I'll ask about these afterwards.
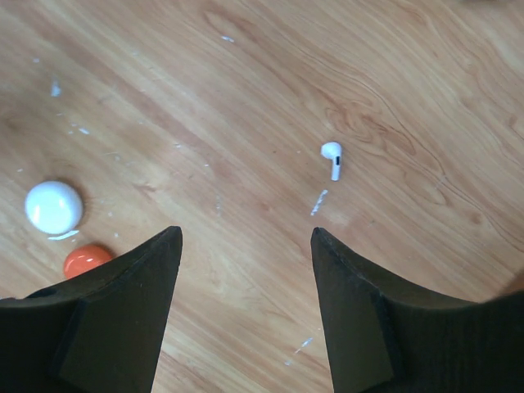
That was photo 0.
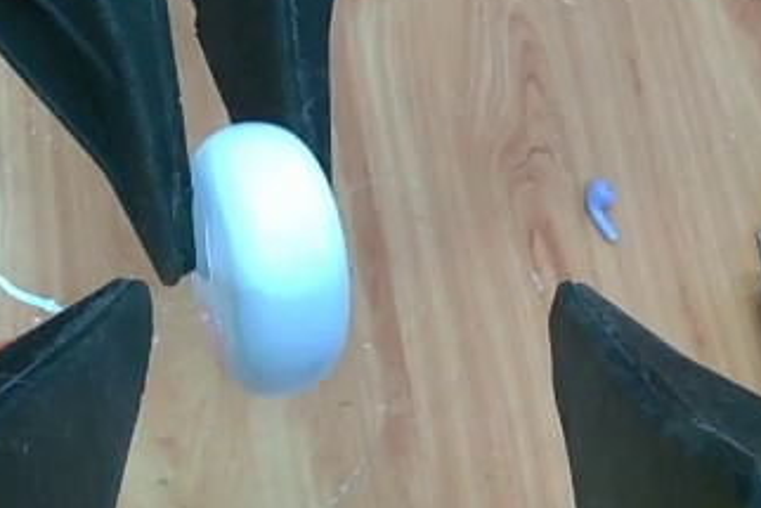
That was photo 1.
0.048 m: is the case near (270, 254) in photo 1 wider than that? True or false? false
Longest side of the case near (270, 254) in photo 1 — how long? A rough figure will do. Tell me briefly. Roughly 0.05 m.
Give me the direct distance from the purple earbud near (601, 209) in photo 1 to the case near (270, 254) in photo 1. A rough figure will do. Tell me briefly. Looks like 0.36 m.
